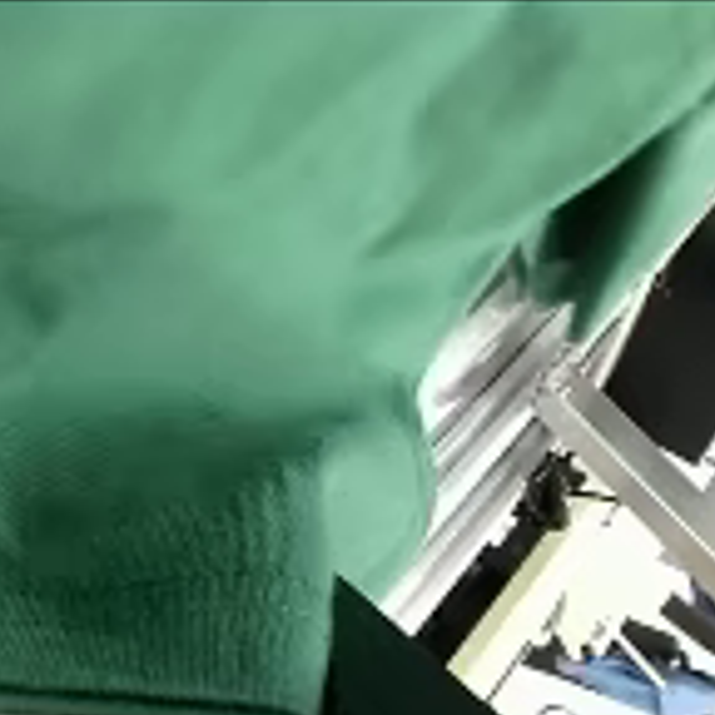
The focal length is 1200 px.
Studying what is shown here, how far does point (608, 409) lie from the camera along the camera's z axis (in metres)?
0.547

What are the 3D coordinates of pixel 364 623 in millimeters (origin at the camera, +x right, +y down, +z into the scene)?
(1, 33, 149)

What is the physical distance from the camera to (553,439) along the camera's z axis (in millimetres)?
707

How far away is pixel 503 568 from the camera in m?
0.860

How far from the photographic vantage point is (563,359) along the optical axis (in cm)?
56.5

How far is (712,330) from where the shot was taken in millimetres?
653

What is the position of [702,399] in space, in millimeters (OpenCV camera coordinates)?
(192, 24, 672)

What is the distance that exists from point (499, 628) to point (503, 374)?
367 mm

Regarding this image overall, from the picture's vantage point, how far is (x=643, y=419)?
0.704m

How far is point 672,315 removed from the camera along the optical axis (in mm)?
662

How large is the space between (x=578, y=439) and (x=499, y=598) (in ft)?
1.137

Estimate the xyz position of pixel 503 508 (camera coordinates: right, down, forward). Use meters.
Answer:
(0.082, 0.085, 0.667)

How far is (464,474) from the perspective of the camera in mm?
530

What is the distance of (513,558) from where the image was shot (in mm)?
862
